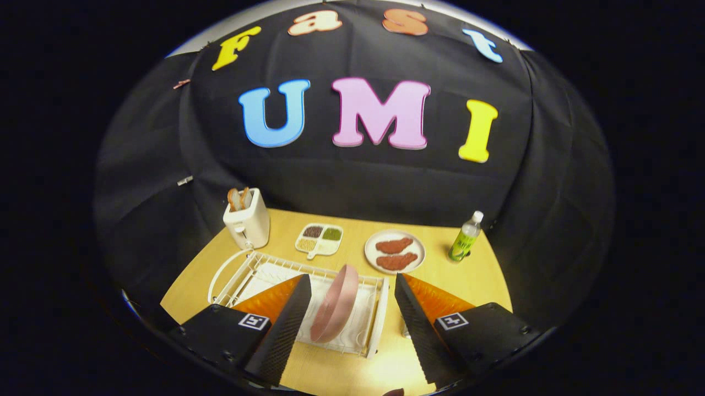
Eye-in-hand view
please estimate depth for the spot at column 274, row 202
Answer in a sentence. The depth is 81.9 centimetres.
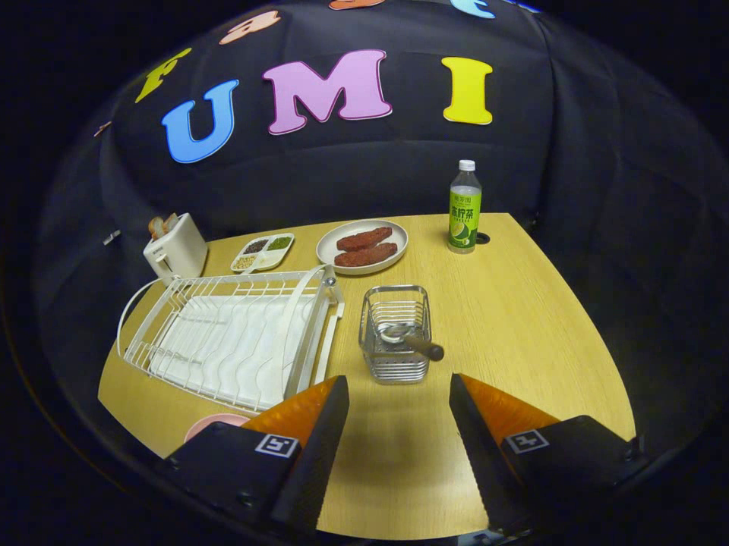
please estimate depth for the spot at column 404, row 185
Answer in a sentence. The depth is 68.7 centimetres.
